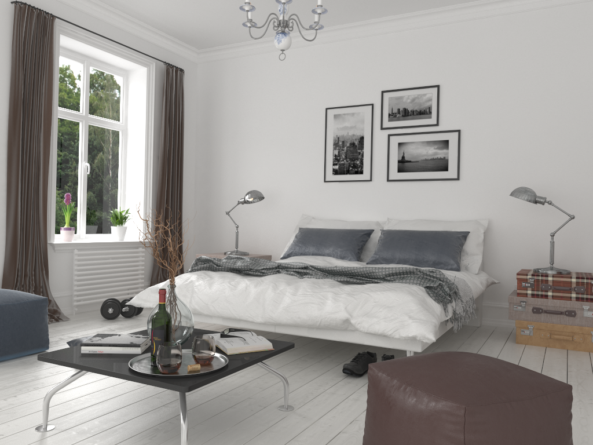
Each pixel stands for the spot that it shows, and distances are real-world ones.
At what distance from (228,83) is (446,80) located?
2611 millimetres

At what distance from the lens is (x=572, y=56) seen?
4.51m

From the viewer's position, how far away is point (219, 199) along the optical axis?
627 cm

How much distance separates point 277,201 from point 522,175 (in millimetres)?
2585

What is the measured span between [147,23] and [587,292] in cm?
493

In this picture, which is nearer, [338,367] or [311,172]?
[338,367]

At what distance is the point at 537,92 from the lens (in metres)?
4.64

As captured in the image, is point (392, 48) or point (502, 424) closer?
point (502, 424)

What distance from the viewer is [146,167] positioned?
18.9 feet

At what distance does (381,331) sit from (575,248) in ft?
8.60

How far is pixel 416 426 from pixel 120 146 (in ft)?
16.6

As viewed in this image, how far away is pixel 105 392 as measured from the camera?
8.72 feet

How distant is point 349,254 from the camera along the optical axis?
472 cm

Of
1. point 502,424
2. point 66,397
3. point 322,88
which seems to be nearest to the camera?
point 502,424

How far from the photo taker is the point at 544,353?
3.72 meters

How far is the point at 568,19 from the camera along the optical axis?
4.53 m

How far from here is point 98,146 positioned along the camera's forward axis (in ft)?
18.3

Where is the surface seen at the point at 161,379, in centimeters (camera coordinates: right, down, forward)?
(-49, 57, 187)

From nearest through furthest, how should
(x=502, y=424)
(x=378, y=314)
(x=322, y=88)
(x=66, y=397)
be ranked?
1. (x=502, y=424)
2. (x=66, y=397)
3. (x=378, y=314)
4. (x=322, y=88)

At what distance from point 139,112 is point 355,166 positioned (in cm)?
250

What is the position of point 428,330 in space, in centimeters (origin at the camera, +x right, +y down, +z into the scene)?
(68, 55, 264)

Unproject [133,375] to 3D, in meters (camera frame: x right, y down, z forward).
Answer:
(-0.61, 0.57, 1.91)

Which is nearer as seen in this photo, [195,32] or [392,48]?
[392,48]
